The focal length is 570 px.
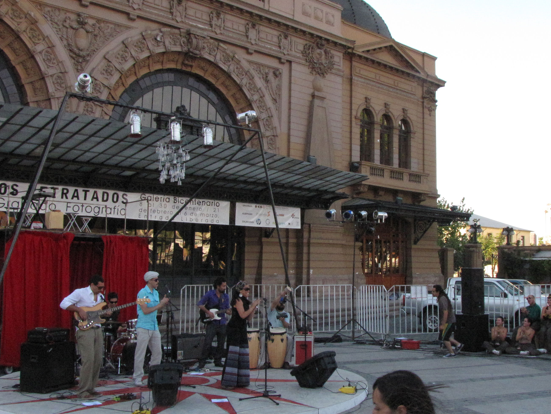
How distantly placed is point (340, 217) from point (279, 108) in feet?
18.4

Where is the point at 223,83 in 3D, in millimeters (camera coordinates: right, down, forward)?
(-2082, -5003, 23312)

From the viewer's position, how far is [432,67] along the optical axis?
103 feet

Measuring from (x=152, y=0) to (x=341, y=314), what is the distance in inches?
528

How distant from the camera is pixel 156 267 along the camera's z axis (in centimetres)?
2162

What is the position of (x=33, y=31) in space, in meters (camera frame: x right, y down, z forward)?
(-7.64, -5.54, 18.54)

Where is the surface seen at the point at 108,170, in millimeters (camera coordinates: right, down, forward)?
(-5189, -1131, 18039)

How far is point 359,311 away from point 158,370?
10.8 metres

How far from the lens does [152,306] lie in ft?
33.1

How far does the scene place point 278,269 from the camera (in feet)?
78.6

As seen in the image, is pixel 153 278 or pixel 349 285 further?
pixel 349 285

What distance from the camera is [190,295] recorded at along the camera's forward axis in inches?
626

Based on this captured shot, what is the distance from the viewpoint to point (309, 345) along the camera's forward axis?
12.1 metres

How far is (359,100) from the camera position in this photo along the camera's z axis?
27530 millimetres

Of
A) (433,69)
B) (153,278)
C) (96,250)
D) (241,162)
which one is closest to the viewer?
(153,278)

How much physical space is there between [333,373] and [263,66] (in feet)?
51.6

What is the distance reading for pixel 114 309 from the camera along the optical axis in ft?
35.5

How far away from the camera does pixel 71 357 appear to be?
32.7ft

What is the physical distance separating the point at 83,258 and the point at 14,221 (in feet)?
6.43

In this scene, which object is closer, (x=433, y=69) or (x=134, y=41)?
(x=134, y=41)

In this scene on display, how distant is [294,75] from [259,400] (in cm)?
1805

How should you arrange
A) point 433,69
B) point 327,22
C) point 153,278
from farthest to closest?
point 433,69, point 327,22, point 153,278
